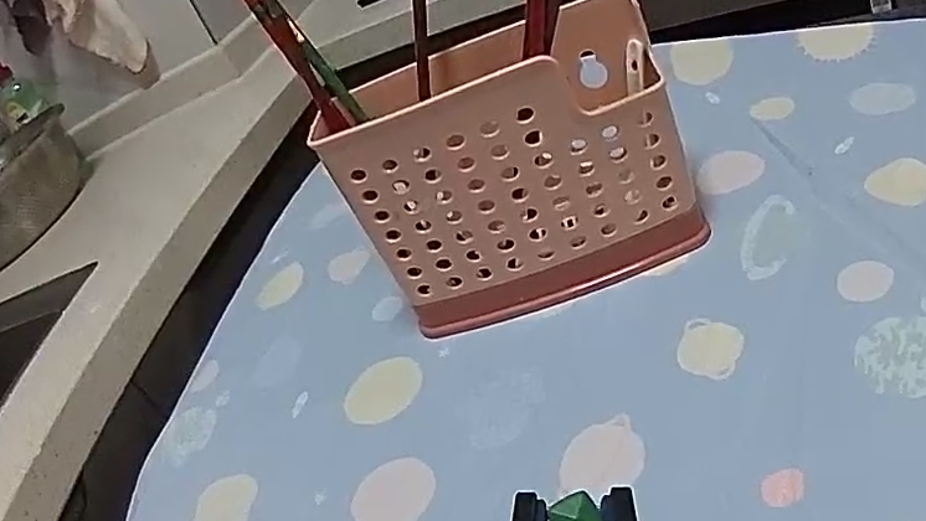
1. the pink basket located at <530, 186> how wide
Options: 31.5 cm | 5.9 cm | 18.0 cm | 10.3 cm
18.0 cm
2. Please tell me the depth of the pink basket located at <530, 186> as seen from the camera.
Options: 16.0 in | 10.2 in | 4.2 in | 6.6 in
16.0 in
